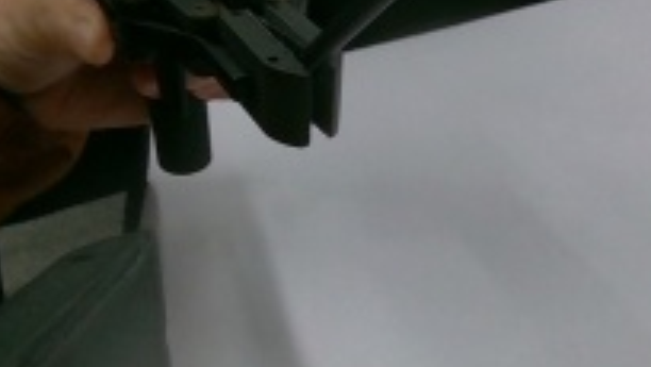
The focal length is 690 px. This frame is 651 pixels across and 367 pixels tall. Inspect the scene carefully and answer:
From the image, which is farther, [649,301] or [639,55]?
[639,55]

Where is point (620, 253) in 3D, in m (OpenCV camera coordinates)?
(0.131, 0.031, 0.292)

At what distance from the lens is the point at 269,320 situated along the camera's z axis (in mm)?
308

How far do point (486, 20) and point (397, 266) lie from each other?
0.297 m

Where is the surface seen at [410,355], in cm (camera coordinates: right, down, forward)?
(3.4, 6.9, 27.2)

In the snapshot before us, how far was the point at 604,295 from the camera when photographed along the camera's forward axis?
0.273 metres

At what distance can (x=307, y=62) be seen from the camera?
181 millimetres

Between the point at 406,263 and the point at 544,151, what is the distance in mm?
111

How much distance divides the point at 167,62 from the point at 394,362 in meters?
0.142

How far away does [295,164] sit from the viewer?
1.374 feet

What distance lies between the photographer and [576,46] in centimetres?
47.3

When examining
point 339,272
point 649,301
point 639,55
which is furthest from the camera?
point 639,55

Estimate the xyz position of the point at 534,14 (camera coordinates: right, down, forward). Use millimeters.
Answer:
(165, -133, 536)

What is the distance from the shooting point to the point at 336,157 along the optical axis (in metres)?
0.416

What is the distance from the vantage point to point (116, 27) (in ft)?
0.726

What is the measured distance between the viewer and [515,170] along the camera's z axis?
364mm

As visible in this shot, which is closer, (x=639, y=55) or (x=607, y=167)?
(x=607, y=167)

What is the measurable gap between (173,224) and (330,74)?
0.226m

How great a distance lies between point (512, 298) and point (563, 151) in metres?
0.117

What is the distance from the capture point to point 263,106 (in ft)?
0.631

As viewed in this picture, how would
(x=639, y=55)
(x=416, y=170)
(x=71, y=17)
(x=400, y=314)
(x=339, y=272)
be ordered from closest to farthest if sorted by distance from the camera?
(x=71, y=17), (x=400, y=314), (x=339, y=272), (x=416, y=170), (x=639, y=55)

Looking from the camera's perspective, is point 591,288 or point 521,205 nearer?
point 591,288

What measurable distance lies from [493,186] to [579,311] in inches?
3.95
